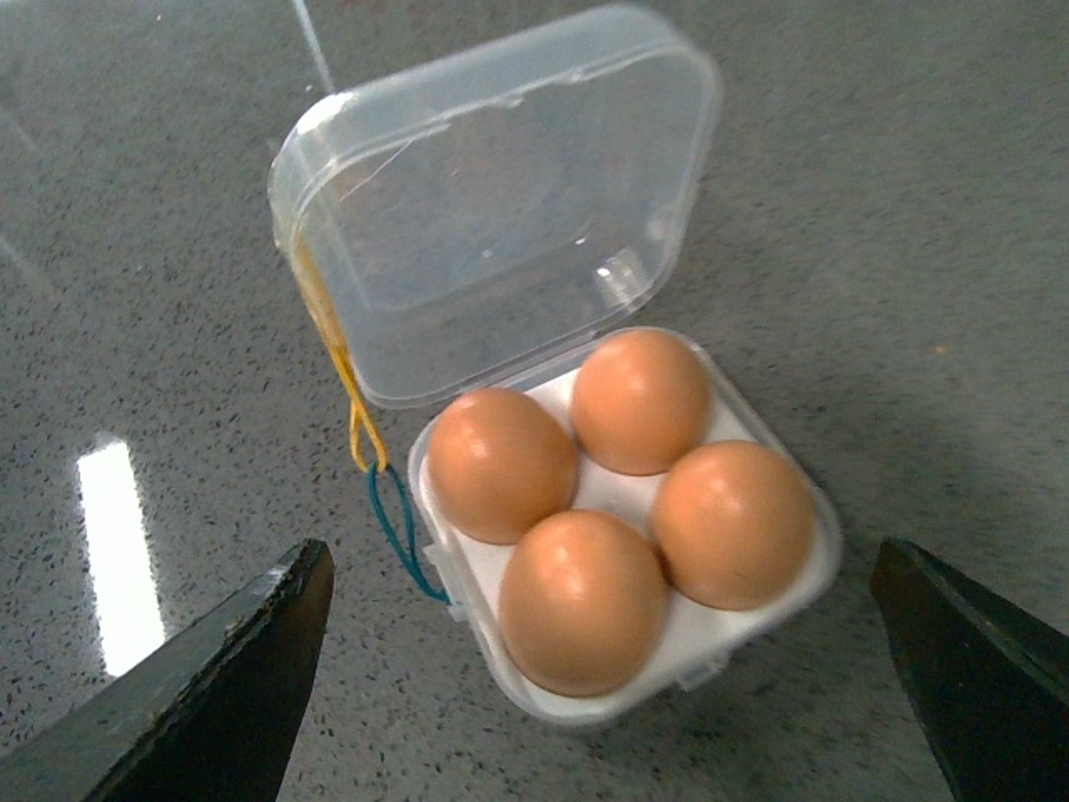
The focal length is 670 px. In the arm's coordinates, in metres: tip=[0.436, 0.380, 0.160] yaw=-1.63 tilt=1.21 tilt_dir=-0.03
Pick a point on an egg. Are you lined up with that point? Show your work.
Egg: at (585, 588)
Spot straight below the gripper: (591, 688)
Offset right in the image ≈ 0.000 m
Offset up in the image ≈ 0.018 m
Image right, in the arm's axes = (cos(yaw), sin(yaw)) = (cos(-1.63), sin(-1.63)) = (-0.059, -0.998)
Image up, in the arm's axes = (-sin(yaw), cos(yaw)) = (0.998, -0.059)
Move = offset right · image right + offset up · image up = 0.000 · (-0.059, -0.998) + 0.018 · (0.998, -0.059) = (0.018, -0.001) m
Goal = tip + move = (0.436, 0.380) + (0.018, -0.001) = (0.454, 0.379) m
Distance to move = √(0.018² + (-0.001)²) = 0.018 m
Lined up (within 0.02 m)? 0.018 < 0.02, so yes
